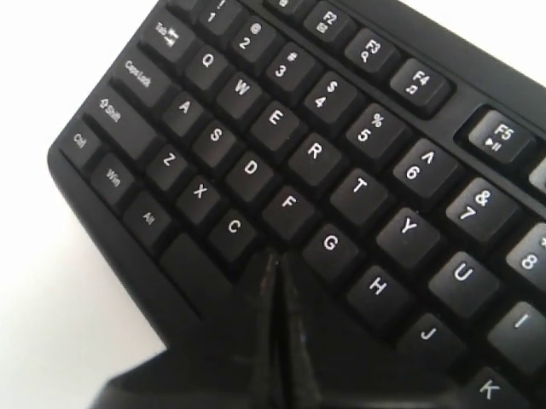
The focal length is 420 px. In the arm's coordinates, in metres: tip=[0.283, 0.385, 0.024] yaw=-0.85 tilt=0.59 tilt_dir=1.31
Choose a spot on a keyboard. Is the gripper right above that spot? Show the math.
Keyboard: pixel (281, 118)
Going straight down, the gripper lands at: (294, 298)
Offset right in the image: about -0.005 m
Offset up in the image: about 0.061 m
Image right, in the arm's axes = (cos(yaw), sin(yaw)) = (cos(-0.85), sin(-0.85)) = (0.660, -0.751)
Image up, in the arm's axes = (-sin(yaw), cos(yaw)) = (0.751, 0.660)
Move = offset right * image right + offset up * image up = -0.005 * (0.660, -0.751) + 0.061 * (0.751, 0.660) = (0.043, 0.044) m
New position = tip + move = (0.283, 0.385) + (0.043, 0.044) = (0.326, 0.429) m
Distance to move = sqrt(0.043^2 + 0.044^2) = 0.062 m
Lined up (within 0.02 m)? 0.062 >= 0.02, so no
